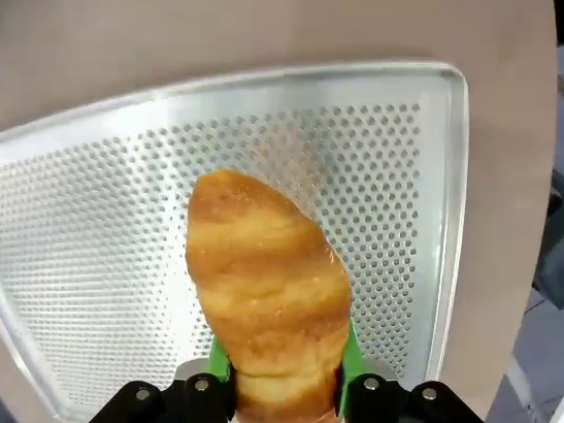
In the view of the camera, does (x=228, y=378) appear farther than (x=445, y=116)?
No

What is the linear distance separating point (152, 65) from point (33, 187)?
129 mm

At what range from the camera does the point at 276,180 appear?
0.231m

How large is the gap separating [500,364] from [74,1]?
0.460 m

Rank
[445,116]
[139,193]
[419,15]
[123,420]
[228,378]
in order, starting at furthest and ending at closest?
[139,193]
[445,116]
[419,15]
[228,378]
[123,420]

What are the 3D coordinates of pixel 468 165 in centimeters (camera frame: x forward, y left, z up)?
(22.5, -12.4, 3.2)

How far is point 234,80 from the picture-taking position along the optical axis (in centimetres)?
20.2

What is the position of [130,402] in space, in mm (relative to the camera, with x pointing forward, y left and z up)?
(87, 42, -52)

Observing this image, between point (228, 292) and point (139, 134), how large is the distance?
0.514 feet

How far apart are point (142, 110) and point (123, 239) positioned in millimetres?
93

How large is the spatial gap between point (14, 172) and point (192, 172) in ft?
0.473

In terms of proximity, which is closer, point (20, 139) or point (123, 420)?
point (123, 420)

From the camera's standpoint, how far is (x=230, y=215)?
0.347ft

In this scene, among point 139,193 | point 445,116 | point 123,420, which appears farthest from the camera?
point 139,193

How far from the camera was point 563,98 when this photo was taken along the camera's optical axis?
1030 mm

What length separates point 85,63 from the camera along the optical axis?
203mm

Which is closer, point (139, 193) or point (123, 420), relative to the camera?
point (123, 420)

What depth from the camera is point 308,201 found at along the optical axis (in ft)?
0.775

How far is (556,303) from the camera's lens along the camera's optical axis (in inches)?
32.98

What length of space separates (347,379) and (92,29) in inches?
9.26

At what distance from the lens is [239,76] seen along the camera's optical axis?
198 mm

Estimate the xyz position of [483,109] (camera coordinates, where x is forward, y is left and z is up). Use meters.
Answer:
(0.211, -0.129, 0.067)

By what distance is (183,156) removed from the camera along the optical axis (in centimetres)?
22.5
